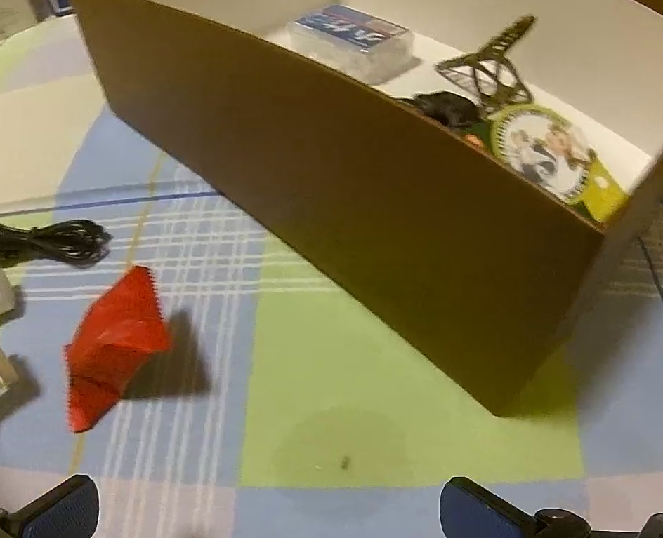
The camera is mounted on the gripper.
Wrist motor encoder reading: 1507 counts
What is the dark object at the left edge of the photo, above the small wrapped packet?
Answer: A bundled black cable
Tell me how far into the scene the round badge near 542,148 sits, measured from the camera. Measure in centimeters. Round it. Write numbers in words.
Answer: twenty-eight centimetres
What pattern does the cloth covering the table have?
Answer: Checked plaid with thin stripes
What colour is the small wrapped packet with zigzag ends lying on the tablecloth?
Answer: Red
does the packet near 117,348 exceed 40 centimetres in distance from the camera
Answer: no
Can you tell how far the blue pack near 352,36 is from the camera (centimeters)? Round it. Write numbers in words.
Answer: thirty-six centimetres
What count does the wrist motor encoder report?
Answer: The wrist motor encoder reports 1507 counts.
Next, the distance between the round badge near 542,148 and the packet near 117,348. Measure in centimeters. Round it. Write numbers in words.
Answer: twenty-four centimetres
